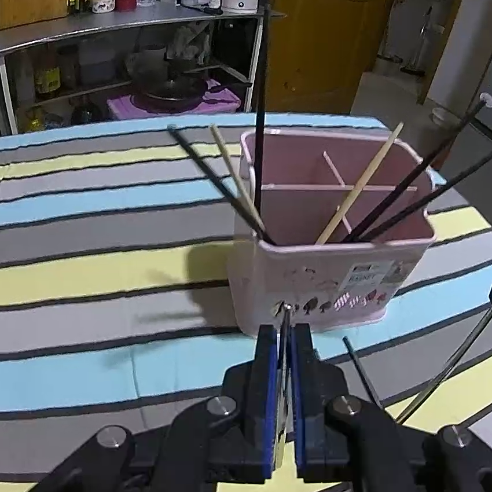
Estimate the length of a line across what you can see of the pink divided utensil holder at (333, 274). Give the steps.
Real span ≈ 16.9 cm
Edge pixels: (327, 329), (336, 133)
Span in pixels = √((336 - 327)² + (329 - 133)²) = 196 px
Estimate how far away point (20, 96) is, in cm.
102.6
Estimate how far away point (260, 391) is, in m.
0.084
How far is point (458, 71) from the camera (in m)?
2.494
